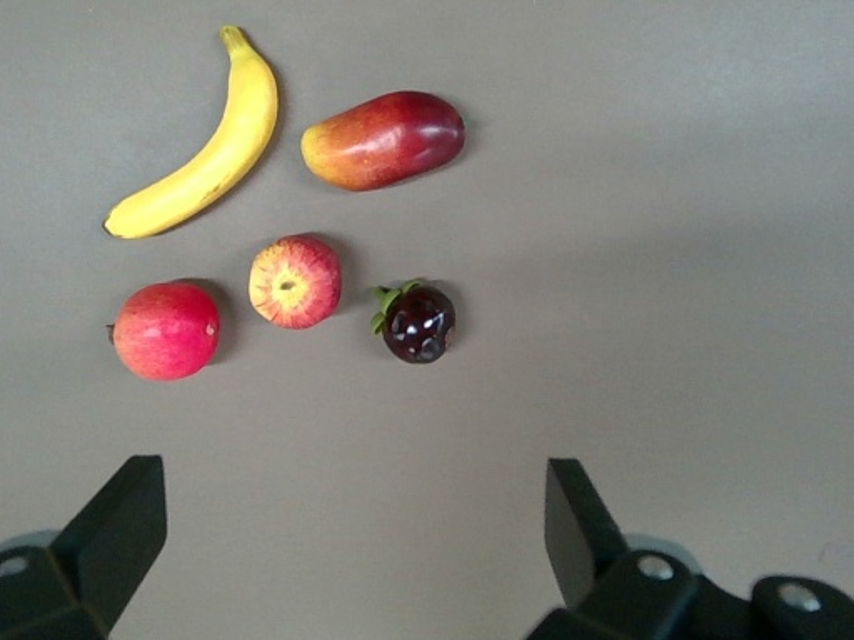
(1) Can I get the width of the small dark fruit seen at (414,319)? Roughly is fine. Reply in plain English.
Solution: The true width of the small dark fruit seen at (414,319) is 0.06 meters.
